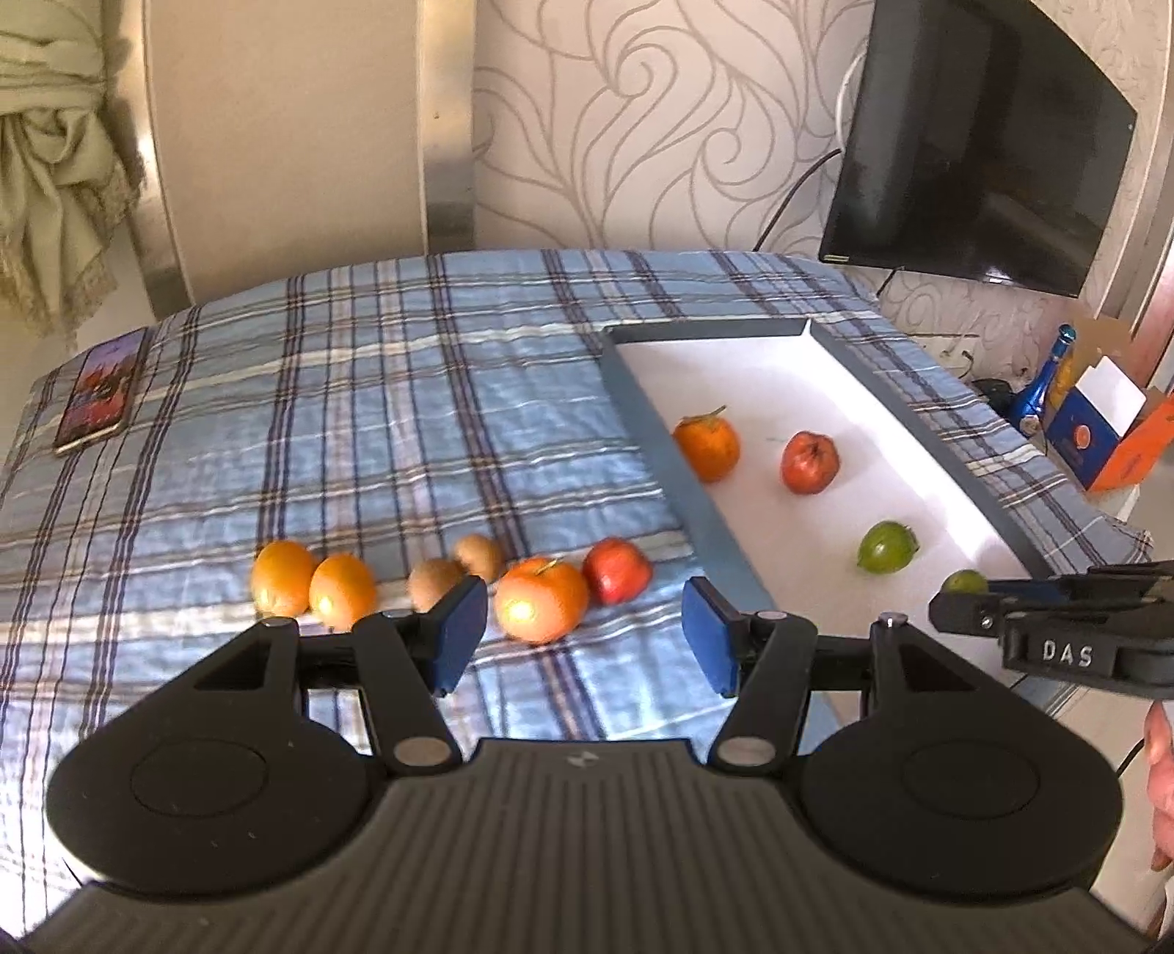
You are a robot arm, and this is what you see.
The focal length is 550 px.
Prompt: If the arm picks up objects in order from the left of the image to the right, which does it grab first, the TV or the red fruit @ (616, 571)? Return JSON.
Response: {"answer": "the red fruit"}

Prompt: A vertical partition drawn in the image halfway between the TV and the red fruit @ (616, 571) splits the picture in two. Which part holds the red fruit @ (616, 571): left or right? Return JSON.
Response: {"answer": "left"}

Prompt: Suppose a depth-based mist overlay is applied to the picture. Which of the TV or the red fruit @ (616, 571) would be hidden more by the mist? Return JSON.
Response: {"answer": "the TV"}

Prompt: If the photo were a map with north at the top, would the TV be south of the red fruit @ (616, 571)? Return JSON.
Response: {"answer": "no"}

Prompt: A scan reads the image's pixels row by row starting from the bottom. Which does it reach first, the red fruit @ (616, 571) or the TV? Return JSON.
Response: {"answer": "the red fruit"}

